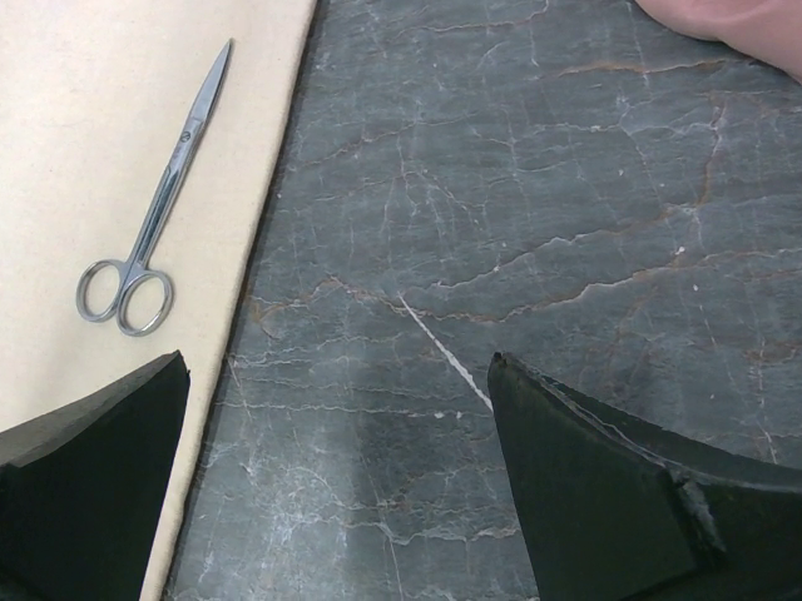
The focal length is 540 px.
Which way is the scissors from the fingertips, left or right, and how far? Roughly is fine. Spell it out.

left: four inches

Which way is the cloth located at (3, 105) from the fingertips, left or right, and how far? Roughly is fine. Spell it out.

left: eight inches

What is the remaining forward travel for the fingers to reach the scissors? Roughly is fine. Spell it out.

four inches

What is the remaining forward travel for the fingers to reach the cloth located at (3, 105)? Roughly is fine. Spell it out.

nine inches

